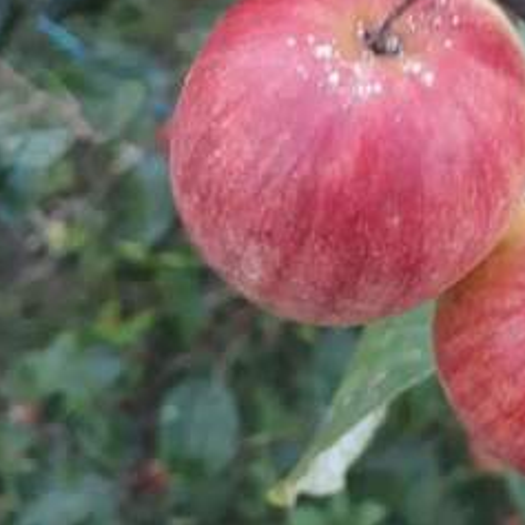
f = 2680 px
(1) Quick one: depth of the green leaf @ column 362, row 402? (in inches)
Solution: 13.7 in
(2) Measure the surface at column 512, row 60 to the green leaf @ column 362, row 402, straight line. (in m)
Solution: 0.086 m
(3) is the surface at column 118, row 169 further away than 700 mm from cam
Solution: Nope
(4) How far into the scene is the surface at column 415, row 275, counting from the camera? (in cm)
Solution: 27.2 cm
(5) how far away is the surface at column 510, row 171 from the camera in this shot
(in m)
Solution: 0.273 m
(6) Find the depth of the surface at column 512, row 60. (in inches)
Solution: 10.9 in
